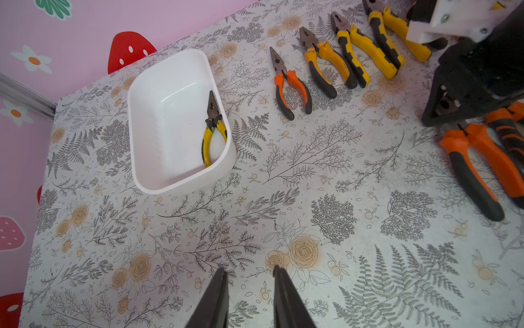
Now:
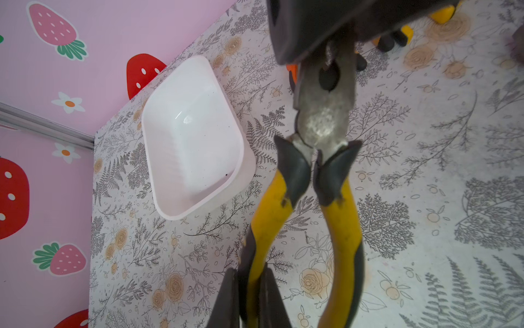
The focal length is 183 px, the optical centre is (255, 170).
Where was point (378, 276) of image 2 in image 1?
[327, 258]
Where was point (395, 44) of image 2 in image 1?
[358, 85]
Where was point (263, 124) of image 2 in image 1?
[249, 125]
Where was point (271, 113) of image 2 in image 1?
[256, 117]
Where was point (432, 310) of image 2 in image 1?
[360, 282]
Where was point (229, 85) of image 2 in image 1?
[220, 84]
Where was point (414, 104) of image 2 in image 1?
[366, 131]
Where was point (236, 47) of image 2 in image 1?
[231, 53]
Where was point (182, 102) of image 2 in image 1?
[172, 88]
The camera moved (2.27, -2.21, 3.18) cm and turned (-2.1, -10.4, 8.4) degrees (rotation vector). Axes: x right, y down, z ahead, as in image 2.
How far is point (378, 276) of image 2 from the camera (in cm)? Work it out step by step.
Match in image 1: (327, 258)
Lens distortion: small, but non-square pixels can throw off triangulation
Depth by eye ≈ 18.4 cm
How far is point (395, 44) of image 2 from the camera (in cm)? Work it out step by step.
Match in image 1: (358, 85)
Lens distortion: small, but non-square pixels can throw off triangulation
Depth by eye ≈ 22.7 cm
